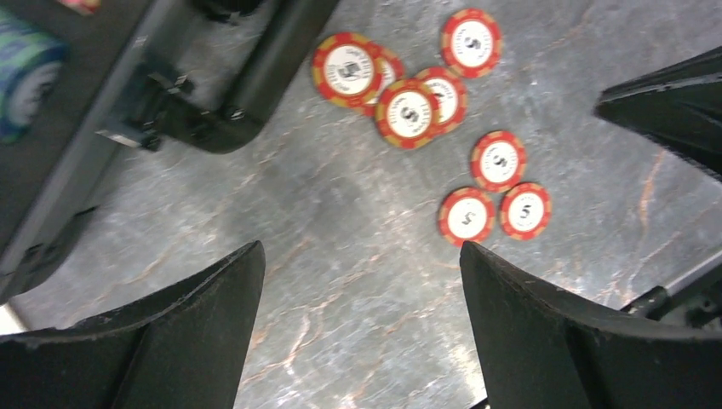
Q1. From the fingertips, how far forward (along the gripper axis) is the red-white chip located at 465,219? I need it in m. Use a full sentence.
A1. The approach depth from the fingertips to the red-white chip located at 465,219 is about 0.065 meters.

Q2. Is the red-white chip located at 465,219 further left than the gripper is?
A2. no

